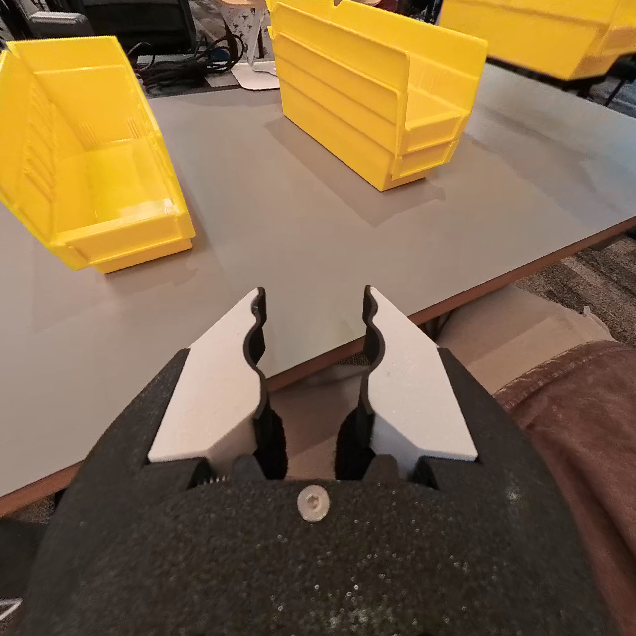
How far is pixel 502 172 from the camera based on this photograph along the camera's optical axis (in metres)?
0.373

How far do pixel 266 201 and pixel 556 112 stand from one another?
60.3cm

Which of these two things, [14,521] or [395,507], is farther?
[14,521]

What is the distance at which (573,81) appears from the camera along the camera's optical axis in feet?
5.345

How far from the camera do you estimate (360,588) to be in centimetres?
4.0

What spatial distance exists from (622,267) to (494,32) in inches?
57.32

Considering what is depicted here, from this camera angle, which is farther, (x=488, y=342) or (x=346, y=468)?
(x=488, y=342)

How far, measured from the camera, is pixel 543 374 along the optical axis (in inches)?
9.49

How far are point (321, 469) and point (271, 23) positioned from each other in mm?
534

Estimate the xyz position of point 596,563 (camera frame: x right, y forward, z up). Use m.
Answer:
(0.168, 0.161, -0.148)

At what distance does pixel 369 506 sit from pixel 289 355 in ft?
0.518

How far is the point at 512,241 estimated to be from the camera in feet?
0.951

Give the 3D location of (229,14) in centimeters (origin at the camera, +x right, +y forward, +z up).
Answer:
(-57.9, 174.9, 199.0)

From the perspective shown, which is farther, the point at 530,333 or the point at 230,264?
the point at 530,333

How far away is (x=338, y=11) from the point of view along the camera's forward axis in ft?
1.256

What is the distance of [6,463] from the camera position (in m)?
0.158

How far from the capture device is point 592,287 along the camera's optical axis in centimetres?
117.0

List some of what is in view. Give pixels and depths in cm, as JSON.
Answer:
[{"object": "single bin", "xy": [103, 165], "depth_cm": 34.2}]
